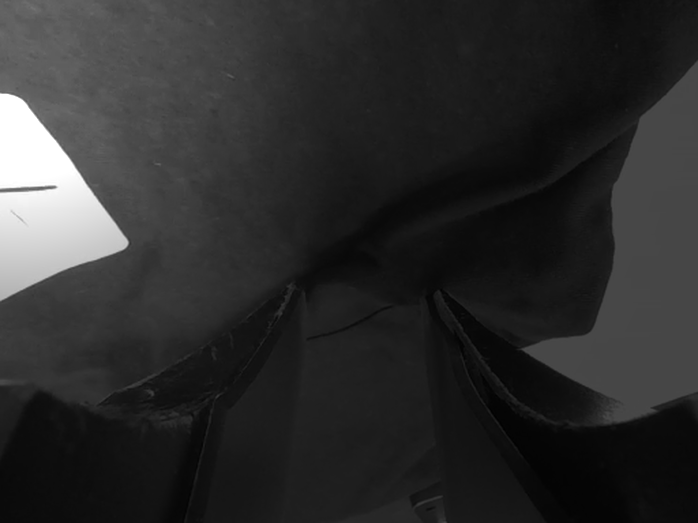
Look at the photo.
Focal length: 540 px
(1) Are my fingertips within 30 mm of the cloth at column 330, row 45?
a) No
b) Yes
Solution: a) No
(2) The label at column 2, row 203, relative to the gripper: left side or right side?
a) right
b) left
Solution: b) left
